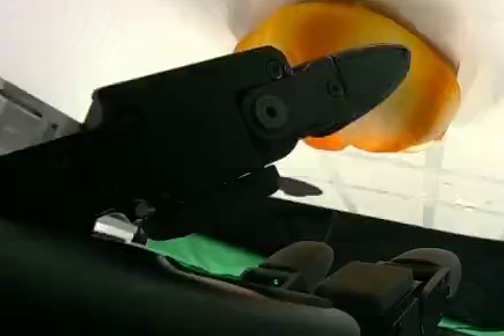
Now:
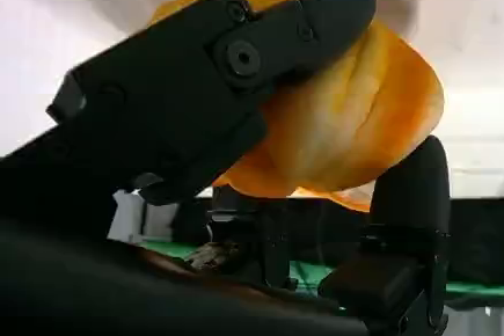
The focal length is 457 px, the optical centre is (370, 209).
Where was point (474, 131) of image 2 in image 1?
[491, 173]
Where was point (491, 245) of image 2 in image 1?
[484, 288]
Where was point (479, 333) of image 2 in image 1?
out of view
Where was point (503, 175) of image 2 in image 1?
out of view
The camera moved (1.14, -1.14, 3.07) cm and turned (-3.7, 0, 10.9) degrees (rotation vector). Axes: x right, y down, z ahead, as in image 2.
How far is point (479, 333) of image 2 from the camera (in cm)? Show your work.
Match in image 1: out of view, so can't triangulate
Depth by eye ≈ 142.5 cm
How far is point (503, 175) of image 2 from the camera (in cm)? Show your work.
Match in image 1: out of view, so can't triangulate
Depth by eye ≈ 37.1 cm
